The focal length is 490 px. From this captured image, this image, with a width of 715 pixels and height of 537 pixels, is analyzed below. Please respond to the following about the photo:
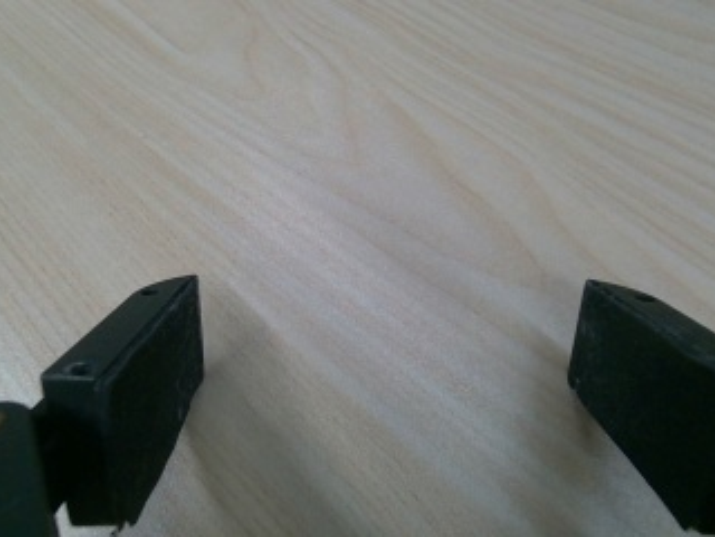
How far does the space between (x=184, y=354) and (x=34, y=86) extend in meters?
0.118

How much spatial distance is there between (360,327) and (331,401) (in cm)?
1.8

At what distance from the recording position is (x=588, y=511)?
0.305ft

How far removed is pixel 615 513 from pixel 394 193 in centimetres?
8.4

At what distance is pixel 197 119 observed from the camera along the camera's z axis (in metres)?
0.139

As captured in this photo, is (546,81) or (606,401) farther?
(546,81)

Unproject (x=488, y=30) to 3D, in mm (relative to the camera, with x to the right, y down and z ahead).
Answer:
(43, -79, 162)

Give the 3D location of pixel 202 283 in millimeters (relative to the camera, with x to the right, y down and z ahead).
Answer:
(-37, 3, 113)

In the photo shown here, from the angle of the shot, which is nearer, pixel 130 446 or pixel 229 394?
pixel 130 446

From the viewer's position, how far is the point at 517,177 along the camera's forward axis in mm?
132

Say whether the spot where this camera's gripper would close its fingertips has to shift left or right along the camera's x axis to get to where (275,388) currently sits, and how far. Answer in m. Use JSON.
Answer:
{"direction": "left", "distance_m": 0.022}

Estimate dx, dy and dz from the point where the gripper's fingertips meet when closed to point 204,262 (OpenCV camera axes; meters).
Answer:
(-0.041, -0.008, 0.003)

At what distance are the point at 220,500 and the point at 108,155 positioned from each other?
0.095 m

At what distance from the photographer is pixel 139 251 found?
0.384ft

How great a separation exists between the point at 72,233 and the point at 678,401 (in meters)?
0.129

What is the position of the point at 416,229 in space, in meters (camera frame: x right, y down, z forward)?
(0.015, -0.010, 0.123)

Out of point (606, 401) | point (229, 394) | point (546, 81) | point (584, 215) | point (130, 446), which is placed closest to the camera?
point (130, 446)

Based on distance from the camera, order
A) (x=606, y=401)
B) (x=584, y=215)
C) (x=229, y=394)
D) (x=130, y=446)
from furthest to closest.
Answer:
(x=584, y=215) > (x=229, y=394) > (x=606, y=401) > (x=130, y=446)

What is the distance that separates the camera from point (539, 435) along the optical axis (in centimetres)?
10.0

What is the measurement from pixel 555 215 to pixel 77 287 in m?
0.119

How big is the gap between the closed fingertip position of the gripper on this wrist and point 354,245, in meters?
0.015

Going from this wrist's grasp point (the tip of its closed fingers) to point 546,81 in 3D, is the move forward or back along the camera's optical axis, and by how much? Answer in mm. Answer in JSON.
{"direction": "forward", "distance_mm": 38}

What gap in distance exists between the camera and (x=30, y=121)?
136 millimetres

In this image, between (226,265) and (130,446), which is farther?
(226,265)

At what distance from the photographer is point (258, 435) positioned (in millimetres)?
98

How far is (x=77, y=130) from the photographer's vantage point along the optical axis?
0.444 feet

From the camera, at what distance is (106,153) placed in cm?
13.1
